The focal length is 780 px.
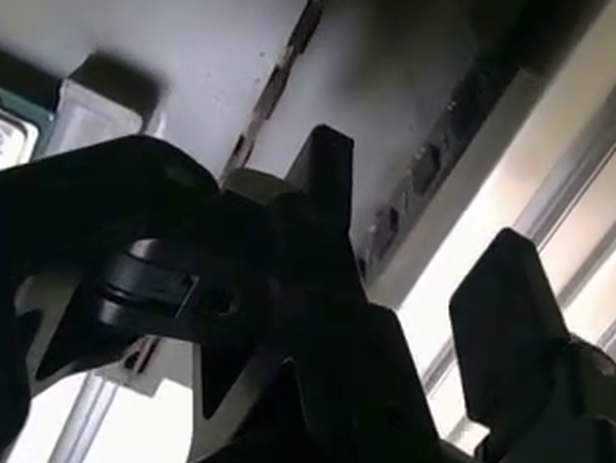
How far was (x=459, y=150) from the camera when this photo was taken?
0.510 feet

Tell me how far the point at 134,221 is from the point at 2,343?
27 millimetres

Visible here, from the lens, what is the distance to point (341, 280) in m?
0.105

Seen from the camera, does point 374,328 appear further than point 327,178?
No

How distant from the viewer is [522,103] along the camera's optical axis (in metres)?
0.173

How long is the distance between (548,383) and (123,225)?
64 millimetres

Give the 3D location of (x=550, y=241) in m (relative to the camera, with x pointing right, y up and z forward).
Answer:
(0.061, -0.002, 0.190)

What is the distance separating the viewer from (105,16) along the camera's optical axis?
16.7 centimetres

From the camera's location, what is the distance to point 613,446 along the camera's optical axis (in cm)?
8.8

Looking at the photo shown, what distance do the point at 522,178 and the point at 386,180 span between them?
0.108 feet

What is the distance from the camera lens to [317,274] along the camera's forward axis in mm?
104

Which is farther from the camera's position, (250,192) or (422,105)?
(422,105)

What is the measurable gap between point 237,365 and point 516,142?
0.323 ft

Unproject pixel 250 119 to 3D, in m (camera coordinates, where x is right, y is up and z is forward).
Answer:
(-0.012, 0.025, 0.174)

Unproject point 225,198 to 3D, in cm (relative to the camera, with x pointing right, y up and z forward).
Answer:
(-1.1, 0.5, 11.2)

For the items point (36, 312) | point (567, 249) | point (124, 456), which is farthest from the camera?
point (124, 456)

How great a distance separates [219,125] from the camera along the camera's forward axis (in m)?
0.176

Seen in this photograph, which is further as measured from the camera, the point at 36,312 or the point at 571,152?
the point at 571,152

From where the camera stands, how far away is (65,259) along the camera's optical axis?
0.090m

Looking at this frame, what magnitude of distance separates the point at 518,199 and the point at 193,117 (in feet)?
0.258

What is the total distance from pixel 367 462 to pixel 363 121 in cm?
11.2

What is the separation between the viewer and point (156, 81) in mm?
172

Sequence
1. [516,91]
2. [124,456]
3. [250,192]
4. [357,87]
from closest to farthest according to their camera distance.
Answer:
1. [250,192]
2. [516,91]
3. [357,87]
4. [124,456]
